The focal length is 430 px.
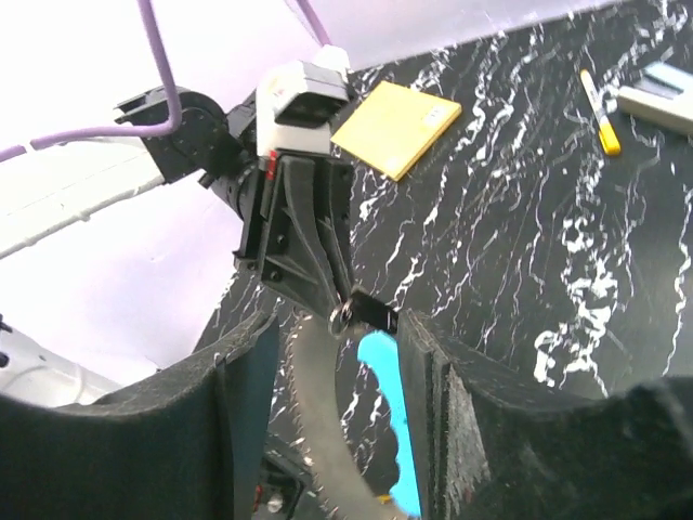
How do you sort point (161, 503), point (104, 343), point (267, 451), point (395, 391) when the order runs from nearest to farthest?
point (161, 503), point (395, 391), point (267, 451), point (104, 343)

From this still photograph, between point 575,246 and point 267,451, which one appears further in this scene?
point 267,451

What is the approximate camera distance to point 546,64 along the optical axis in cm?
59.1

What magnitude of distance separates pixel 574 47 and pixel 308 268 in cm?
52.9

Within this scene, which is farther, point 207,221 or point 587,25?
point 207,221

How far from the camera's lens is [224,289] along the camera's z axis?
2.572ft

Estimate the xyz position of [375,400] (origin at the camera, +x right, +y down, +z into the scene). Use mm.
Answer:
(32, 157, 490)

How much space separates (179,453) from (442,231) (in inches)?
20.27

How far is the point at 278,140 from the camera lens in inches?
11.66

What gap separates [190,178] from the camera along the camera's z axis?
2.484 ft

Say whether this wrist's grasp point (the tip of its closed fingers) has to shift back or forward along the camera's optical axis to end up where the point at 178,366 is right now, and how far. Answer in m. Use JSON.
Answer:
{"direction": "back", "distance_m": 0.054}

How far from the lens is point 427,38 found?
77.1cm

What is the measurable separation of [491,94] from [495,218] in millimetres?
226

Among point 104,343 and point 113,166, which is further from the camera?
point 104,343

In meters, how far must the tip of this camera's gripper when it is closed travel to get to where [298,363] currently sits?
0.177

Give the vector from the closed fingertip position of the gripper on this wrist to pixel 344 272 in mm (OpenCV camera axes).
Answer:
(6, -11, 146)

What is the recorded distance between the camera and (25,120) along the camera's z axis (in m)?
0.586

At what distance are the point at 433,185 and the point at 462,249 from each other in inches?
4.96

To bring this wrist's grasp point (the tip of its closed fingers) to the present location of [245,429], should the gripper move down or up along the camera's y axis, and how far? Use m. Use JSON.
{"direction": "down", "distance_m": 0.027}

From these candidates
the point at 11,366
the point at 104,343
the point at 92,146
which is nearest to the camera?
the point at 92,146

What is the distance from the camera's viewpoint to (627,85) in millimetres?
499

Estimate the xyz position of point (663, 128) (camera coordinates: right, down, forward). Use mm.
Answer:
(336, -144, 448)

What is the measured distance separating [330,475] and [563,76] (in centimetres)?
56.4

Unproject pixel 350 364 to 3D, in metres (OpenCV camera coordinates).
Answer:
(0.004, 0.126, 0.535)

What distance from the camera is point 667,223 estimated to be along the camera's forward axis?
400 mm

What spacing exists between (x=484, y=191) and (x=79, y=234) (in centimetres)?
60.1

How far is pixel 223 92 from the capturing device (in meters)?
0.781
